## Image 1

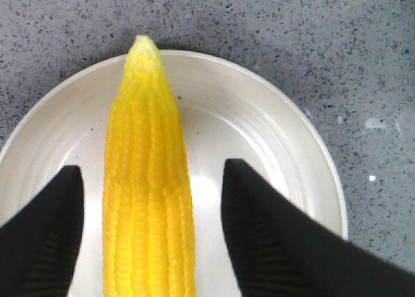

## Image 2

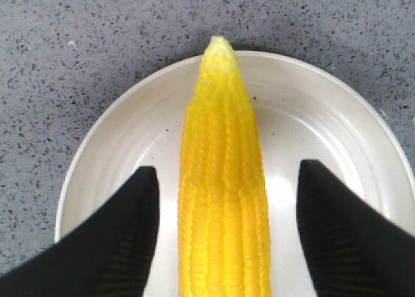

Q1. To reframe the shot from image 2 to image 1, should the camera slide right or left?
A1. right

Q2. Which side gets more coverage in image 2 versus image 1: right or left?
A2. left

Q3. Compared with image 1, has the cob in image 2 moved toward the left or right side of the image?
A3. right

